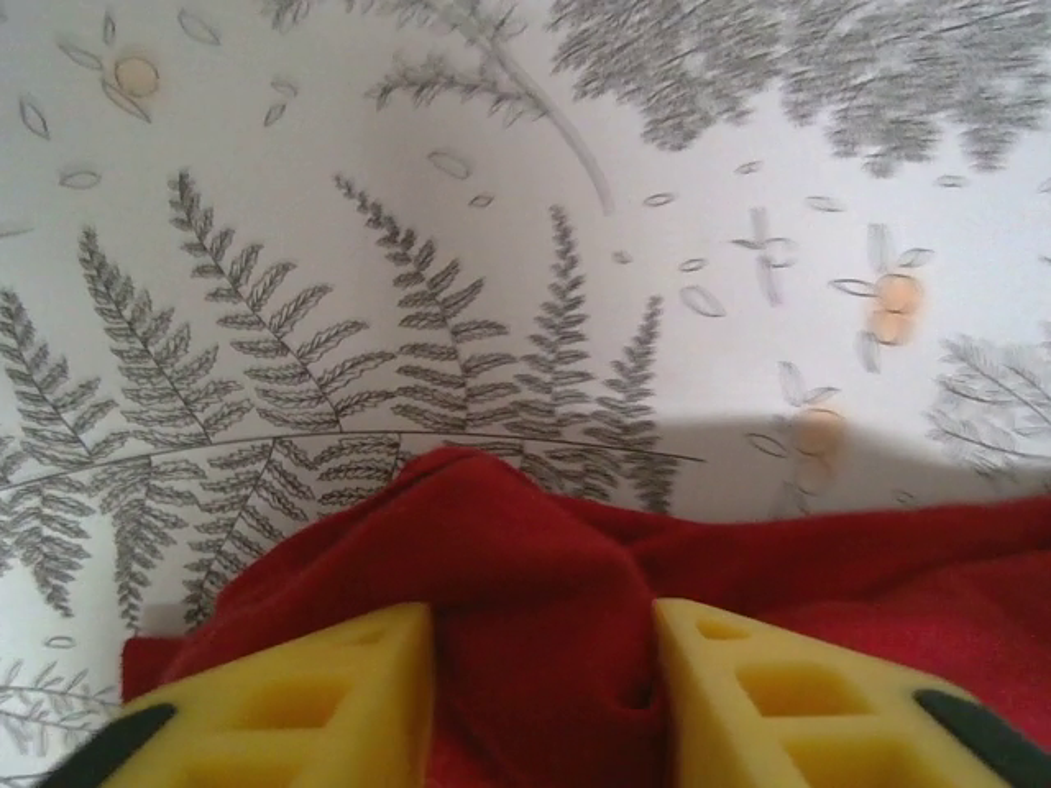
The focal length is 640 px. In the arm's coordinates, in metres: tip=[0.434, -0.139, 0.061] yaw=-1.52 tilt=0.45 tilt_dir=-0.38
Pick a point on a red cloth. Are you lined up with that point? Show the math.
Red cloth: pixel (542, 583)
Where the gripper would land: (543, 629)
Gap right in the image ≈ -0.002 m
Gap up in the image ≈ 0.009 m
Image right, in the arm's axes = (cos(yaw), sin(yaw)) = (cos(-1.52), sin(-1.52)) = (0.051, -0.999)
Image up, in the arm's axes = (-sin(yaw), cos(yaw)) = (0.999, 0.051)
Move = gap right × image right + gap up × image up = -0.002 × (0.051, -0.999) + 0.009 × (0.999, 0.051) = (0.009, 0.002) m
New position = tip + move = (0.434, -0.139) + (0.009, 0.002) = (0.443, -0.137) m
Length of the move = √(0.009² + 0.002²) = 0.009 m
Lined up (within 0.02 m)? 0.009 < 0.02, so yes
